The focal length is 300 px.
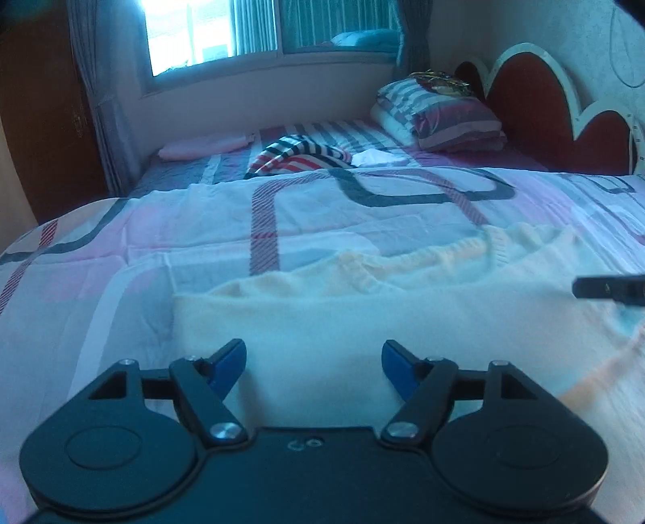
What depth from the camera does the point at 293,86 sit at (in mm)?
1512

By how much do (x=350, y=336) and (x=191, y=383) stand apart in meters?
0.117

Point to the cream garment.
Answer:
[363, 323]

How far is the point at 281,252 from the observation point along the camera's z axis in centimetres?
26.1

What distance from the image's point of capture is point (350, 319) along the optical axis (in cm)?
19.1

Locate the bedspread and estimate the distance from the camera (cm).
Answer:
(161, 226), 30.2 cm

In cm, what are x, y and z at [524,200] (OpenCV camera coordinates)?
(28.3, -9.9, 32.5)

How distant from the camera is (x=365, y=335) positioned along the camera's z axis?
0.181 m

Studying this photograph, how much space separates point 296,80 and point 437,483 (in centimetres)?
186.5

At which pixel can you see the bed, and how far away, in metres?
(121,250), 0.269 metres

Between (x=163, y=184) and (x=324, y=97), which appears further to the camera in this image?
(x=324, y=97)

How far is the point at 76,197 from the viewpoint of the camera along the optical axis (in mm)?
1503

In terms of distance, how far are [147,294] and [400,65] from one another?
1.914 m

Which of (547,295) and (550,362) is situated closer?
(550,362)

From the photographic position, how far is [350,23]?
161.0 cm

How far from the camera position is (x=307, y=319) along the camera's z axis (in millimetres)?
194

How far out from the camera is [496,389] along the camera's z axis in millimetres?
73

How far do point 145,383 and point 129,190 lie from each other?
1.820m

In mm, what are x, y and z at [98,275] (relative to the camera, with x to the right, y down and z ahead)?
(-214, 2, 240)

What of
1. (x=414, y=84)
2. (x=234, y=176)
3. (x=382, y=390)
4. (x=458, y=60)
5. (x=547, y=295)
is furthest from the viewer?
(x=458, y=60)
